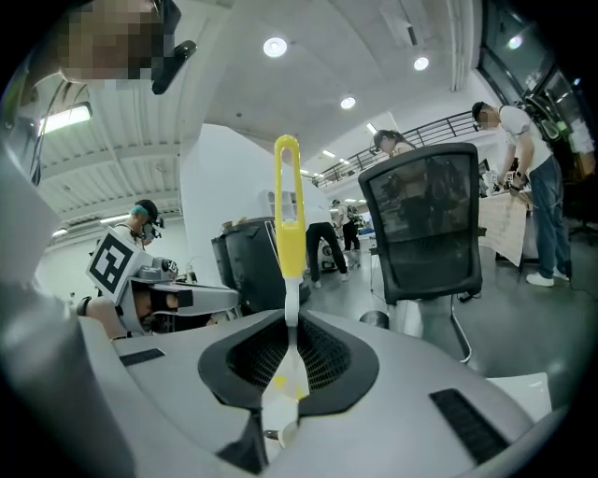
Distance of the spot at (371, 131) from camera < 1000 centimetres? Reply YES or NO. YES
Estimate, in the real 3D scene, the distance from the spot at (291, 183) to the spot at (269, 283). 281 centimetres
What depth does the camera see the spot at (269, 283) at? 137 centimetres
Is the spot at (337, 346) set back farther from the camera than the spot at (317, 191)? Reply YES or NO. NO
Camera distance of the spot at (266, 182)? 301 centimetres
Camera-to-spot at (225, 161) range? 241 centimetres
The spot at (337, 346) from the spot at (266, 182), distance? 331 centimetres
